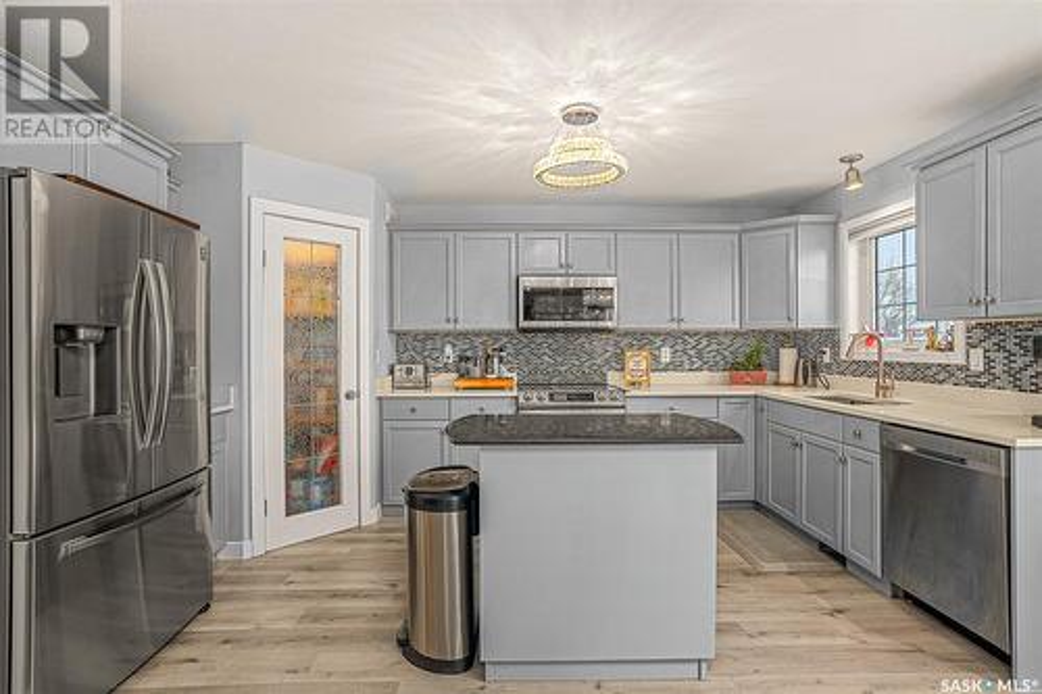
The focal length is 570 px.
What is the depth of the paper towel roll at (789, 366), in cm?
476.6
